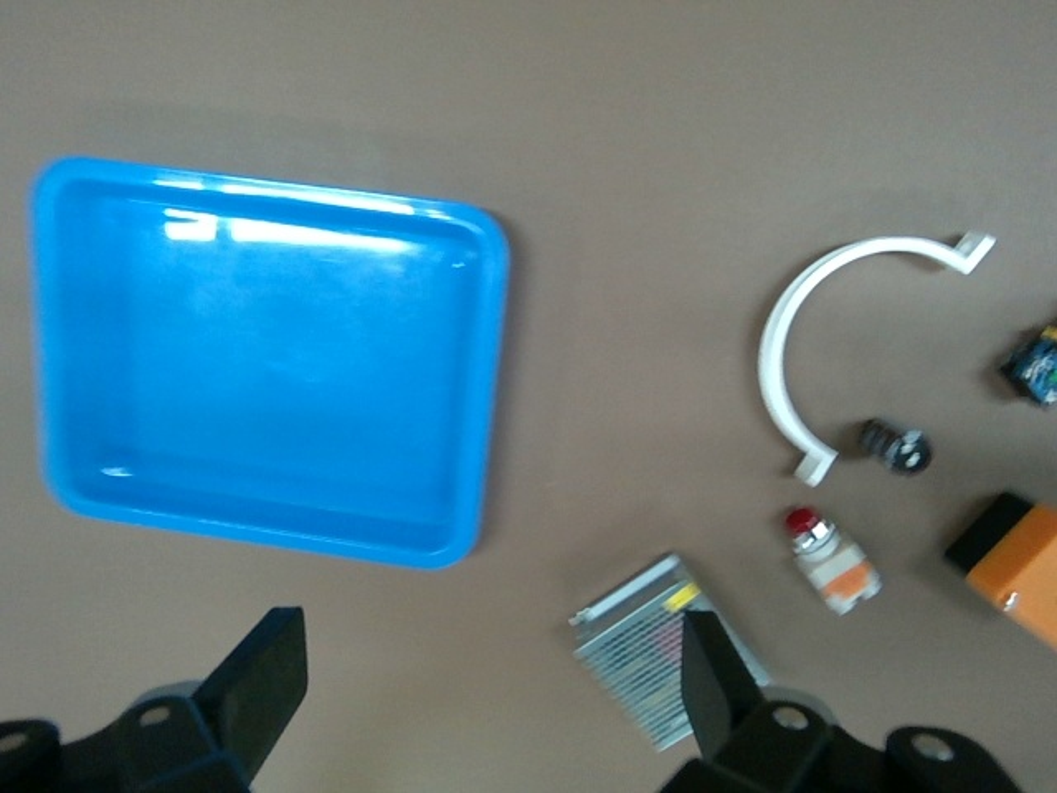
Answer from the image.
Input: Could you tell me the width of the blue tray at pixel (270, 354)? In centimeters, please. Leave out the unit.
Output: 33.6
